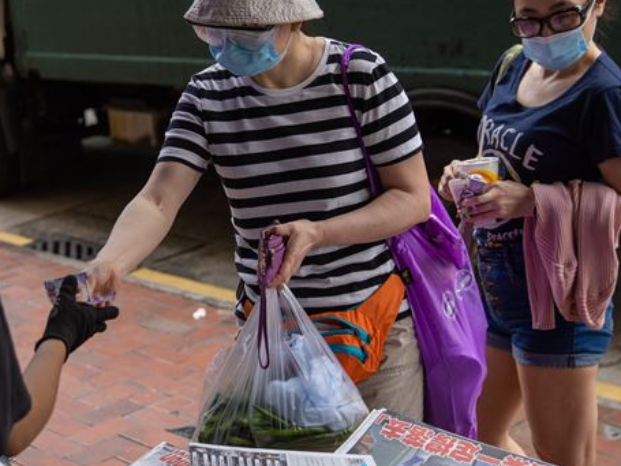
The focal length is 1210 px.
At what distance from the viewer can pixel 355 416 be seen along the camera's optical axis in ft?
8.15

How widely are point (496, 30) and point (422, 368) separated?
3052 millimetres

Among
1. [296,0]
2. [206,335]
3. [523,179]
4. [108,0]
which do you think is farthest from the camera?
[108,0]

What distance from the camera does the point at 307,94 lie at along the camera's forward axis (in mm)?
2601

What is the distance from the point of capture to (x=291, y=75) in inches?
103

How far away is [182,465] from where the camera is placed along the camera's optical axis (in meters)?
2.39

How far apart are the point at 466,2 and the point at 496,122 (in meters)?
2.59

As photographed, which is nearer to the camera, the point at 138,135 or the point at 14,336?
the point at 14,336

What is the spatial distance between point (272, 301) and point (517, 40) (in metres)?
3.18

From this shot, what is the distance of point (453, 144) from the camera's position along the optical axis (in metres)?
5.96

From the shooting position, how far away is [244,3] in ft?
8.15

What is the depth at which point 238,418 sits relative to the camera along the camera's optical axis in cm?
250

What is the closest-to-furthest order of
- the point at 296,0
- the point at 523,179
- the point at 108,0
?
the point at 296,0, the point at 523,179, the point at 108,0

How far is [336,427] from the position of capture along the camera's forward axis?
2.45 metres

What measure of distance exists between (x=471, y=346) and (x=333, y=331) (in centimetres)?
35

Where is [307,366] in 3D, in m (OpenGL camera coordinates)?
(-0.01, -0.28, -2.52)

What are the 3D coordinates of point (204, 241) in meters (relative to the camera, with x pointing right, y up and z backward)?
(-0.64, -0.05, -7.29)

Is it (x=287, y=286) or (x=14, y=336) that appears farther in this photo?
(x=14, y=336)

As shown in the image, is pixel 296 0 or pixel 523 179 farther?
pixel 523 179

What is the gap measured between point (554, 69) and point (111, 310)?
4.45 ft

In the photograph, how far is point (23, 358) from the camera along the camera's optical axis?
5430 millimetres

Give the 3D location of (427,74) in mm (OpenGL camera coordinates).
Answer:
(557, 755, -5843)

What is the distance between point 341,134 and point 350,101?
7cm
